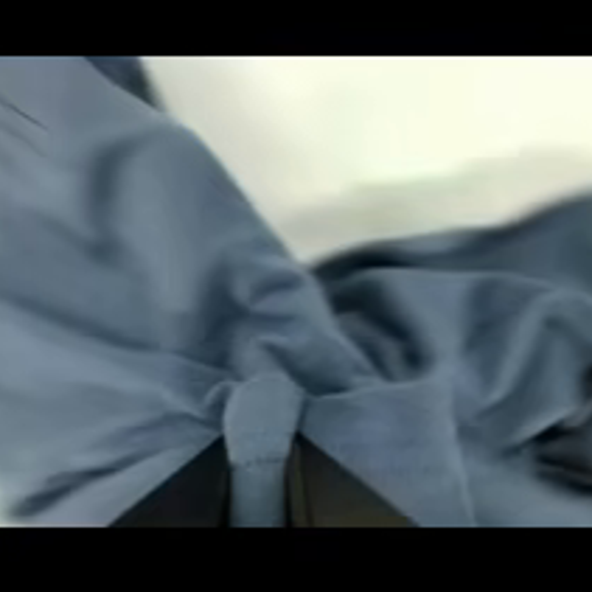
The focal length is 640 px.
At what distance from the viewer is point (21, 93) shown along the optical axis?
20.9 cm

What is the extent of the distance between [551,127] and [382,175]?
2.01 inches

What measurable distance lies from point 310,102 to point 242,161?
2.9 cm

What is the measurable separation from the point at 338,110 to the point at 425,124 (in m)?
0.027

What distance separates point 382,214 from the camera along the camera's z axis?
21.9 cm

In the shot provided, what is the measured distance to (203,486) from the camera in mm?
147

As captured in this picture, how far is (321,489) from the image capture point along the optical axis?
0.490ft

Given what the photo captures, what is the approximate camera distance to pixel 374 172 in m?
0.212

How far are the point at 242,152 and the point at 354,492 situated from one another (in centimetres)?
11.9

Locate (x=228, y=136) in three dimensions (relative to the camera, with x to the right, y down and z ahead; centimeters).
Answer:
(-2.2, -5.3, 21.5)

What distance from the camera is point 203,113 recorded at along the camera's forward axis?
21.4cm

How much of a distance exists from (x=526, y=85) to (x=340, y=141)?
56 mm

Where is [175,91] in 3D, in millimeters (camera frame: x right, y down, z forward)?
(-40, -68, 213)

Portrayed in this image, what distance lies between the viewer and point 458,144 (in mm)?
208

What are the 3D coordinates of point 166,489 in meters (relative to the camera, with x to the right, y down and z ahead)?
(-0.030, 0.045, 0.145)

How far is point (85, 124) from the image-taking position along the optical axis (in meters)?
0.212

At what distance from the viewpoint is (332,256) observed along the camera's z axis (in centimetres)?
22.9

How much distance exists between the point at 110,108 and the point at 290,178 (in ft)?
0.209
